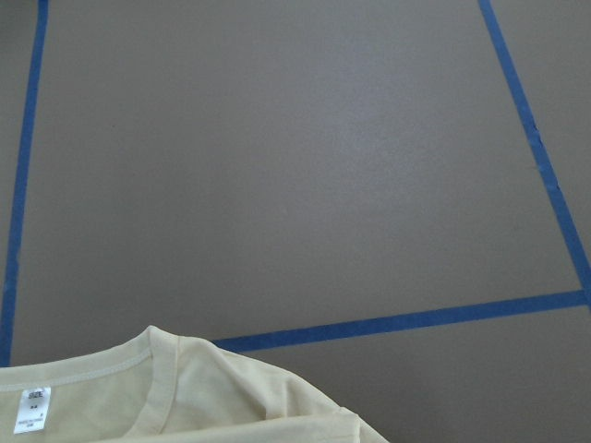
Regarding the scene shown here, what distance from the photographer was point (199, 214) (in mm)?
314

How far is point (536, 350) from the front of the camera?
26.7cm

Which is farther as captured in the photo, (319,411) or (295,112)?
(295,112)

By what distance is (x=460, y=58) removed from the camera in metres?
0.351

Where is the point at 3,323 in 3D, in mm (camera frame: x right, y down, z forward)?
(-204, 72, 296)

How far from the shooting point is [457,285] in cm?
28.5

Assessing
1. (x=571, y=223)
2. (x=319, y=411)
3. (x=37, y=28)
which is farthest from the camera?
(x=37, y=28)

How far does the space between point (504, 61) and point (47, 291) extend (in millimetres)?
392

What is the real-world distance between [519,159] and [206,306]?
24.9 centimetres

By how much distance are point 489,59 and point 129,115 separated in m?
0.299

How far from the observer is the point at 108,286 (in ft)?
0.986

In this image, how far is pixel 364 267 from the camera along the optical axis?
29.2 centimetres

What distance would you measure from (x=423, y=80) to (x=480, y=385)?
0.755ft

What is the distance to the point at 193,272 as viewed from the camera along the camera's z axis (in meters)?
0.299

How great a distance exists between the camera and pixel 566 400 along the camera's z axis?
25.6 cm

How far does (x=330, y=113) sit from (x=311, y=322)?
0.539 feet

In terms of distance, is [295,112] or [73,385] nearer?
[73,385]

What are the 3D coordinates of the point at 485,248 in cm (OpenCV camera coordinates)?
(12.9, 2.0, 29.2)

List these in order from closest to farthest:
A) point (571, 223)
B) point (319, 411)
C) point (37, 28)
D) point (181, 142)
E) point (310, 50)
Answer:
point (319, 411) < point (571, 223) < point (181, 142) < point (310, 50) < point (37, 28)

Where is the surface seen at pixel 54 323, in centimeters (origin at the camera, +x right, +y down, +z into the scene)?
(-16.7, 7.1, 29.4)

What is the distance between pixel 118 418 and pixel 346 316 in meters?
0.154

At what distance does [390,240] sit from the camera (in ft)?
0.978
